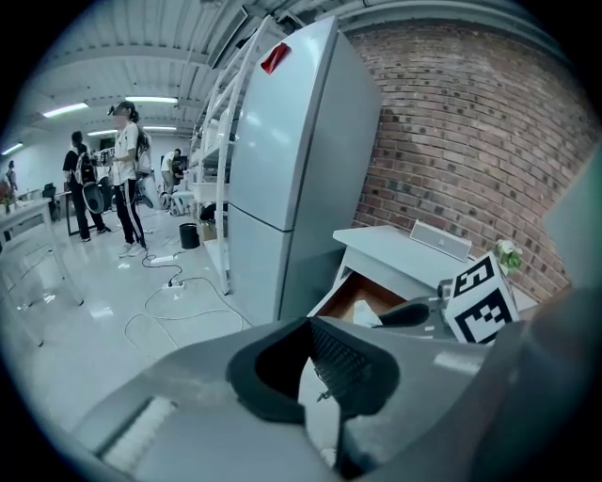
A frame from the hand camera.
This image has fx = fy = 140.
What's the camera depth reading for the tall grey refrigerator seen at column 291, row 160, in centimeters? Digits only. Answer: 36.6
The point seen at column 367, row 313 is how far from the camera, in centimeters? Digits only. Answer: 20.0
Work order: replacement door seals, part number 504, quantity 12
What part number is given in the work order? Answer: Part number 504
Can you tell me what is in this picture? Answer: It shows a fisheye view of an indoor workspace with a tall refrigerator, a brick-patterned wall, a white cabinet with an open drawer, and several people in the background.
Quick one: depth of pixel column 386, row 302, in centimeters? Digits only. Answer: 41.7
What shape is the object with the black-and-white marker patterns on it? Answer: It is shaped like a cube.
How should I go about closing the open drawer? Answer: Move the gripper clear of it first, then push its front gently and evenly until it shuts.
